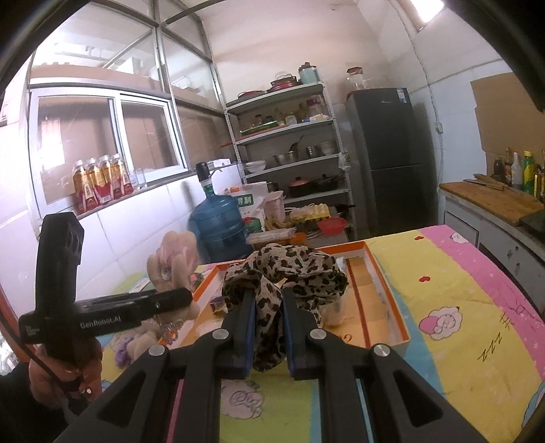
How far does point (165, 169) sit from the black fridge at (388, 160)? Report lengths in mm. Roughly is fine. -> about 1718 millimeters
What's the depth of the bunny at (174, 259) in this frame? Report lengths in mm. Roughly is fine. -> about 196 millimeters
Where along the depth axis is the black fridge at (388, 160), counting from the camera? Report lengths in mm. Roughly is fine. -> about 1517 millimeters
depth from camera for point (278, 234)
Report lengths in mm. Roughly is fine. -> about 1081 millimeters
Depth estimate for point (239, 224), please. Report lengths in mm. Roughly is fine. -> about 1126 millimeters
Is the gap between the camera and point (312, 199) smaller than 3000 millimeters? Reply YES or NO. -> YES
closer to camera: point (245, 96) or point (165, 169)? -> point (165, 169)
